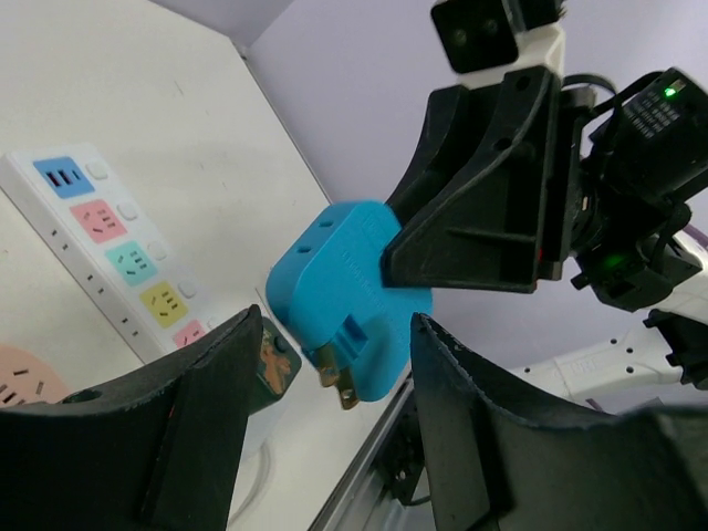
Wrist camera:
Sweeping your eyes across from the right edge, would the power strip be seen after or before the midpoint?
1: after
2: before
1: after

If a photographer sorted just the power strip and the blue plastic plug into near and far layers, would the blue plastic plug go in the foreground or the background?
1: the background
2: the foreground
2: the foreground

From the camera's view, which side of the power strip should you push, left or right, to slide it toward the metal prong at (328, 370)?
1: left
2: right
1: left

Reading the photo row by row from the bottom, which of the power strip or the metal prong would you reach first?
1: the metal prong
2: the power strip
1: the metal prong

